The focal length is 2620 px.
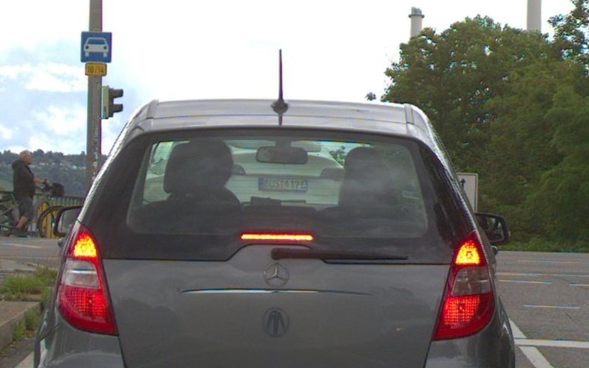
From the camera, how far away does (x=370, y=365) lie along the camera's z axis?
29.5ft

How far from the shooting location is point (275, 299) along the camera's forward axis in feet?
29.7

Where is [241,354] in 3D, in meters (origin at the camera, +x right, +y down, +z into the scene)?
(-0.18, 0.59, 9.11)

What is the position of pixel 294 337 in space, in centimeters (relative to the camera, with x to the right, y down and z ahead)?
(0, 53, 911)

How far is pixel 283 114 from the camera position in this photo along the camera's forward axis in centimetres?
948

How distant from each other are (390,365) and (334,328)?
0.23 meters

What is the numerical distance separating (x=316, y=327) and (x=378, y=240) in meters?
0.38

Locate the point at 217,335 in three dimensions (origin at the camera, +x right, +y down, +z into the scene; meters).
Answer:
(-0.26, 0.51, 8.89)

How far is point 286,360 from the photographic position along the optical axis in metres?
9.04

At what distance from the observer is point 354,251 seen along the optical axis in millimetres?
9586

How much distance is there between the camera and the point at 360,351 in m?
9.03

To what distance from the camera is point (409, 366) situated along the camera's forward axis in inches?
357

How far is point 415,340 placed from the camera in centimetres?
907

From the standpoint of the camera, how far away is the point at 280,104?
9.69m

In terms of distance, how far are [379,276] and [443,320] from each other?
26 centimetres
